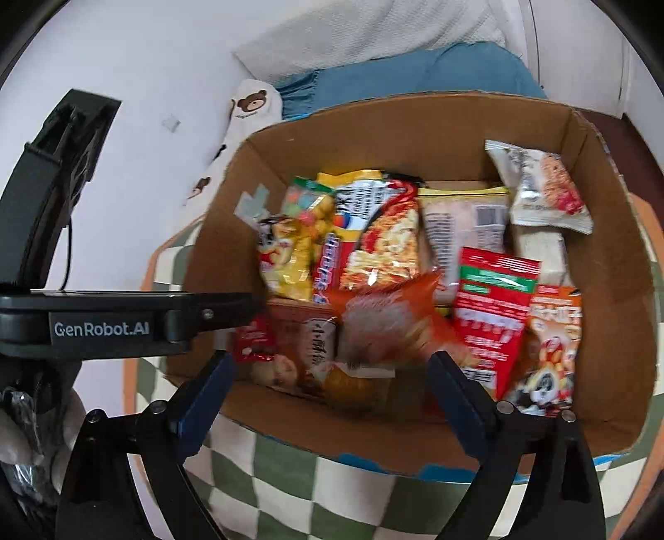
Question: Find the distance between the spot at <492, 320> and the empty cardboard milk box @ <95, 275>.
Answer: I'd need a view that shows the empty cardboard milk box, and this one doesn't.

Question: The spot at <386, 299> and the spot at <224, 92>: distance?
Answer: Approx. 154.0 cm.

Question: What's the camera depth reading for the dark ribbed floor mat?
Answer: This image doesn't seem to have a dark ribbed floor mat in it.

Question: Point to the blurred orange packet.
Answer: <386, 328>

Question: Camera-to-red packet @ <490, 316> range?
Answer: Approx. 15.0 cm.

